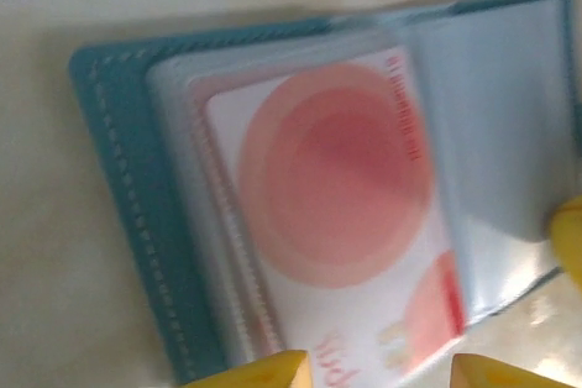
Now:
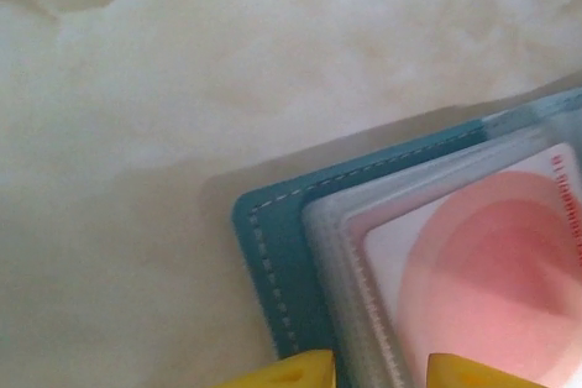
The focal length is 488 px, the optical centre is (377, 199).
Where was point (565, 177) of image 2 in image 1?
[400, 77]
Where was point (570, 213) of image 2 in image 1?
[403, 110]
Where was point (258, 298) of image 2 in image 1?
[97, 155]
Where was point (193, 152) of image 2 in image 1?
[29, 4]
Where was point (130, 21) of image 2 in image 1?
out of view
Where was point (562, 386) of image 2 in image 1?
[386, 260]
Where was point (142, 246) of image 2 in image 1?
out of view
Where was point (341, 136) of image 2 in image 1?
[188, 15]
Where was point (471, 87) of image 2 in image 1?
out of view
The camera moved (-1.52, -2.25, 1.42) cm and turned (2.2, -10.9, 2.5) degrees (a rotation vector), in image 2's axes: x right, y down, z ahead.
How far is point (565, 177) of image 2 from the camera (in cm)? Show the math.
Match in image 1: (400, 77)
Lens distortion: small
Without the rotation = (400, 77) rotated by (-2.2, 10.9, -2.5) degrees = (489, 91)
Parallax in y = 91 - 177 = -86 px
Pixels from centre = 91 - 199 = -108 px
Depth = (focal length * move down - pixels from centre * move ahead) / parallax = (488 * (-2.25) - (-108) * 1.42) / (-86) = (-1098 - (-153.36)) / (-86) = -944.64 / (-86) = 11.0 cm
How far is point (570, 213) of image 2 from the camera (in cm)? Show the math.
Match in image 1: (403, 110)
Lens distortion: small
Without the rotation = (403, 110) rotated by (-2.2, 10.9, -2.5) degrees = (494, 124)
Parallax in y = 124 - 213 = -89 px
Pixels from centre = 124 - 199 = -75 px
Depth = (focal length * move down - pixels from centre * move ahead) / parallax = (488 * (-2.25) - (-75) * 1.42) / (-89) = (-1098 - (-106.5)) / (-89) = -991.5 / (-89) = 11.1 cm
